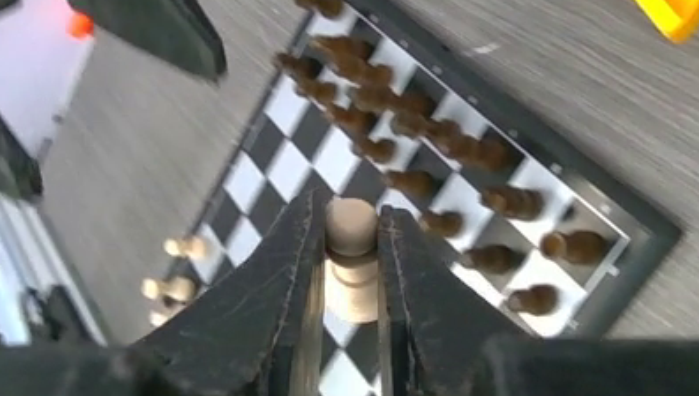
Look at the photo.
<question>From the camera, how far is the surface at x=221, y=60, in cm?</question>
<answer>Roughly 20.2 centimetres.</answer>
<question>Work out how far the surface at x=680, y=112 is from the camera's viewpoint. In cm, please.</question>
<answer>Roughly 34.4 centimetres from the viewpoint.</answer>
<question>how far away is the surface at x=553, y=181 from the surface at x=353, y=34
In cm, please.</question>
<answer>17.0 centimetres or so.</answer>
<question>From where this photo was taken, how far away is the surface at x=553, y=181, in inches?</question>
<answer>The camera is 14.5 inches from the surface at x=553, y=181.</answer>
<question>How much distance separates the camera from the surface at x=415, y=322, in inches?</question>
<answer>Approximately 3.5 inches.</answer>
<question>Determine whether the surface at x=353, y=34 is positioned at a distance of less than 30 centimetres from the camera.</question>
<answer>No.</answer>
